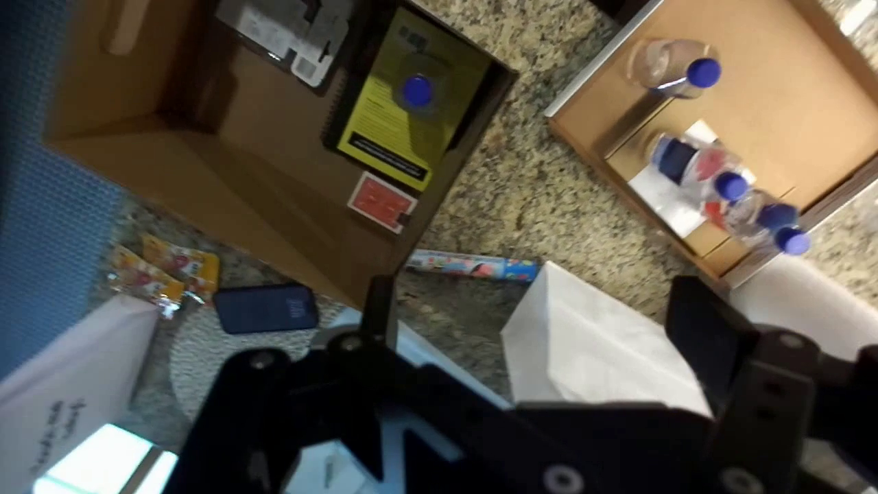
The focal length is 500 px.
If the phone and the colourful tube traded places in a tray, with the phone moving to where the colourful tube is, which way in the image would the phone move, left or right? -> right
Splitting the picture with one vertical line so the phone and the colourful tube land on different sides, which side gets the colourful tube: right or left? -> right
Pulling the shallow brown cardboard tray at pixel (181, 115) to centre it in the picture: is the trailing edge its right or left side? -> left
